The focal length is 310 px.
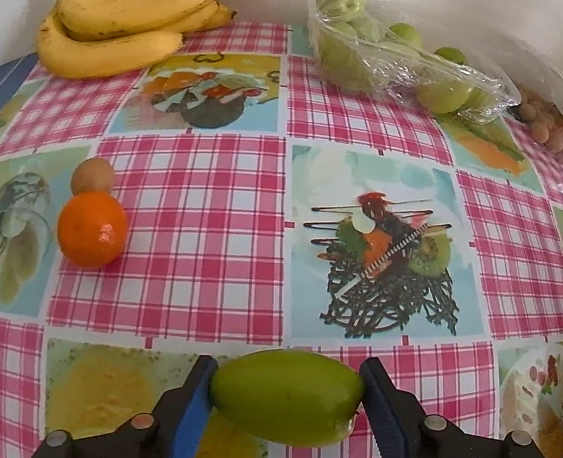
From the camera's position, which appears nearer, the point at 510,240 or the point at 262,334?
the point at 262,334

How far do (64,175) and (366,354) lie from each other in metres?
0.206

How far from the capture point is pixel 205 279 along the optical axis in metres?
0.140

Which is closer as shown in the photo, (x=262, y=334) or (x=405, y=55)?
(x=262, y=334)

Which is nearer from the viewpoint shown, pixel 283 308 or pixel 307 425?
pixel 307 425

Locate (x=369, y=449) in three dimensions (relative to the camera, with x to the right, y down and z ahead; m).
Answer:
(0.040, 0.097, 0.108)

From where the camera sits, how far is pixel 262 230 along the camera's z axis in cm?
15.6

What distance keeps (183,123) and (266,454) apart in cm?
19.3

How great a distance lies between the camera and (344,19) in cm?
22.2

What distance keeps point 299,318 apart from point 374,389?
54mm

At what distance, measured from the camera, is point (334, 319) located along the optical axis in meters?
0.138

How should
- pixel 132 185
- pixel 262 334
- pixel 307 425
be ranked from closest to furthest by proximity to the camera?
1. pixel 307 425
2. pixel 262 334
3. pixel 132 185

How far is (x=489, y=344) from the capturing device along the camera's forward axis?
138 millimetres

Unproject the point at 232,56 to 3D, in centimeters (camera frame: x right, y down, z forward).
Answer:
(-4.3, -15.5, 24.2)

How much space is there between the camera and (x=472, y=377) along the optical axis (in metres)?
0.128

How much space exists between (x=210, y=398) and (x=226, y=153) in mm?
133

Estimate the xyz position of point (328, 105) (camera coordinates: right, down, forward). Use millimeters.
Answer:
(33, -91, 211)

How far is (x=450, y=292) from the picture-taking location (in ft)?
0.497

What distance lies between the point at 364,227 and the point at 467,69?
0.168 metres

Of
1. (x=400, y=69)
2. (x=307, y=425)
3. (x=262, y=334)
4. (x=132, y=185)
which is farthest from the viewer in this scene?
(x=400, y=69)

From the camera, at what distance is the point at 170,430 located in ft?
0.214

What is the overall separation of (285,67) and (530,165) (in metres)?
0.246

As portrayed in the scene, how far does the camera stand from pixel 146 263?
141mm
